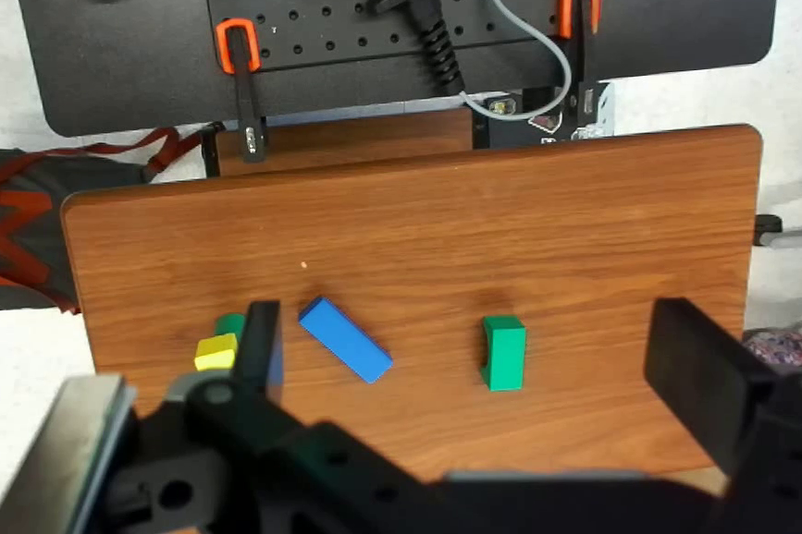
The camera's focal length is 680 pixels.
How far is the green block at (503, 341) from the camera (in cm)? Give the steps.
True span: about 6.8 cm
Opposite edges: (502, 390), (504, 316)
Apparent span = sqrt((504 - 502)^2 + (390 - 316)^2) = 74 px
Distance from the camera = focal length * true span / apparent span = 680 * 6.8 / 74 = 62.5 cm
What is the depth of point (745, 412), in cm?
12.4
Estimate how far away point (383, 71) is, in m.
0.552
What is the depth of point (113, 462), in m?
0.097
